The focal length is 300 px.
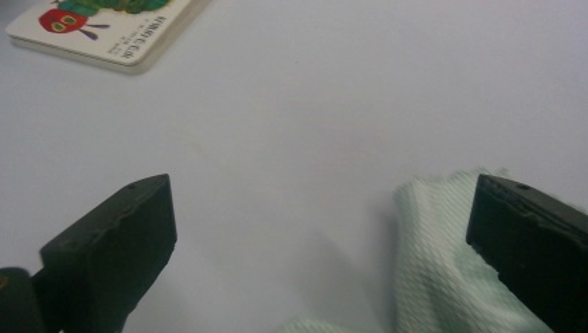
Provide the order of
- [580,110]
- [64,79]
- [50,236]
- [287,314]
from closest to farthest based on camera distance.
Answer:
[287,314] < [50,236] < [580,110] < [64,79]

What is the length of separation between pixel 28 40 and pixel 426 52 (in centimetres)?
32.2

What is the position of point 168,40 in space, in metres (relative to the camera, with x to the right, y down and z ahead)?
(-0.101, -0.101, 0.241)

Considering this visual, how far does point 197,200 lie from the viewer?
0.550 feet

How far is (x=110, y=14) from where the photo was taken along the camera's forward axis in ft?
0.83

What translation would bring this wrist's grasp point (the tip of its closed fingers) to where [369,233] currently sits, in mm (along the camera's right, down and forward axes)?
(30, 28, 43)

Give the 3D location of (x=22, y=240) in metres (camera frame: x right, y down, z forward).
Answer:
(-0.141, 0.039, 0.156)

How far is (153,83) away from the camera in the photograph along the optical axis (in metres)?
0.22

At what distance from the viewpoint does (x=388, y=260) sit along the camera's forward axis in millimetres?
148

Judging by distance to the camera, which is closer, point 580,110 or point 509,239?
point 509,239

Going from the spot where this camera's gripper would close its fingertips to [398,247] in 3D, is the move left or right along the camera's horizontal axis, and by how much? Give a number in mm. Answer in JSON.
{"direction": "right", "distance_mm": 43}

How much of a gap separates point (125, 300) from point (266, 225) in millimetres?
98

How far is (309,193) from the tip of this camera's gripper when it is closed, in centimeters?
5.7

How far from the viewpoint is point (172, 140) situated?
7.48 inches

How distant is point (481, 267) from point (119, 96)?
0.24m

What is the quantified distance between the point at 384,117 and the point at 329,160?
2.02 inches

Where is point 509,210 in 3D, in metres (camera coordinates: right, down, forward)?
(0.051, 0.010, 0.071)

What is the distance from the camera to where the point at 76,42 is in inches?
9.30

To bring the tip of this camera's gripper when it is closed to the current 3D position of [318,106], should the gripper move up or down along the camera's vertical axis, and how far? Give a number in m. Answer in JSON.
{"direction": "up", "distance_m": 0.047}

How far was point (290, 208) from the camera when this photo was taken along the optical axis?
16.4 cm

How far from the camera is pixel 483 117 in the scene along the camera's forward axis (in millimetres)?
197

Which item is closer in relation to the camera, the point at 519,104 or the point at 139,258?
the point at 139,258

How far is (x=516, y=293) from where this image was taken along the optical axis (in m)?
0.07

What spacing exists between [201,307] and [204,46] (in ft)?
0.63

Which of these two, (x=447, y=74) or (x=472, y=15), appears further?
(x=472, y=15)

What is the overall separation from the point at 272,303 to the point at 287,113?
0.384 ft

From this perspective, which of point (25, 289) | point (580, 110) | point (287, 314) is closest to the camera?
point (25, 289)
